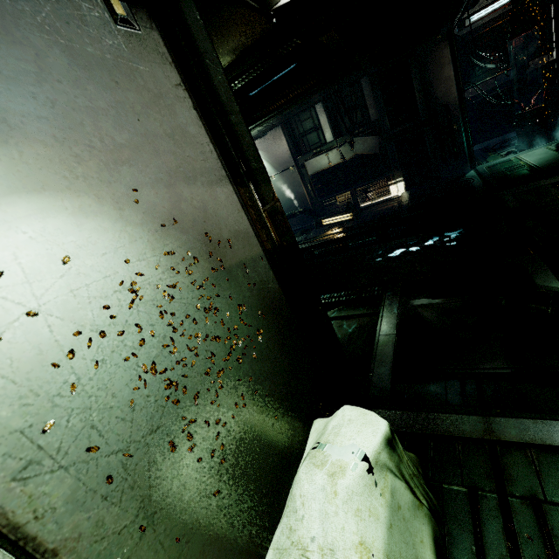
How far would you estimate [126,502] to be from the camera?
938 millimetres

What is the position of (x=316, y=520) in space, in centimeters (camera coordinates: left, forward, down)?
(-14, 107, 92)

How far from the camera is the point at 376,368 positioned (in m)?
3.74

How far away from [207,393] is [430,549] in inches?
46.8

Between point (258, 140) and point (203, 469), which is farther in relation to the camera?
point (258, 140)

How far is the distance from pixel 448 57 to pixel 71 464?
41.0 feet

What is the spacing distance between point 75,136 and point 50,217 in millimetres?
336

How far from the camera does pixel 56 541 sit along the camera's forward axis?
0.78 meters

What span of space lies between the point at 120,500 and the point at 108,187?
3.63 ft

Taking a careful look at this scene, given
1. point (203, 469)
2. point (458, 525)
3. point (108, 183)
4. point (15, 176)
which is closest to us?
point (15, 176)

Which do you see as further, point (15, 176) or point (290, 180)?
point (290, 180)

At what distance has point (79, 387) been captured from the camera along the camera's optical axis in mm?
887

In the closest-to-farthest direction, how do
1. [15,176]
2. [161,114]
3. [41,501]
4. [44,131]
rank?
[41,501] < [15,176] < [44,131] < [161,114]

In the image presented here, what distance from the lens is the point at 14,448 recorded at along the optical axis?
74 centimetres

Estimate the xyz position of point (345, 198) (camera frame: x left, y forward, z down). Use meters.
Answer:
(-2.88, 12.21, -3.53)

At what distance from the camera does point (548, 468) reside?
165 centimetres

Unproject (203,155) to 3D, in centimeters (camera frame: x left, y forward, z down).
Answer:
(43, 157, -69)

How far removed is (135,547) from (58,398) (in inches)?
22.8

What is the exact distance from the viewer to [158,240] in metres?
1.23

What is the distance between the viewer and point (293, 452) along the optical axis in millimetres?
1767

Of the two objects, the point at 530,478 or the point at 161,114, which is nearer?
the point at 161,114

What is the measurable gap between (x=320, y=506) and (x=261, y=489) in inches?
20.5

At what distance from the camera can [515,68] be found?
31.7 ft
